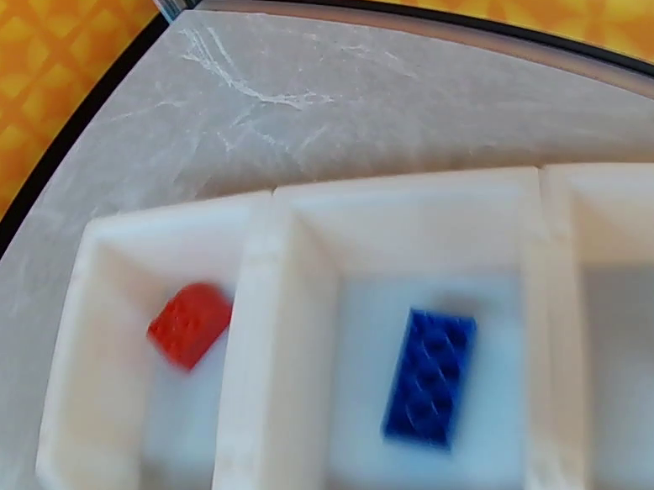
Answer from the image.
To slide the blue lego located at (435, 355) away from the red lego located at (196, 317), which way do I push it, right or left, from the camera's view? Right
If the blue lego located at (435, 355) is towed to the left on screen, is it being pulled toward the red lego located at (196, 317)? Yes
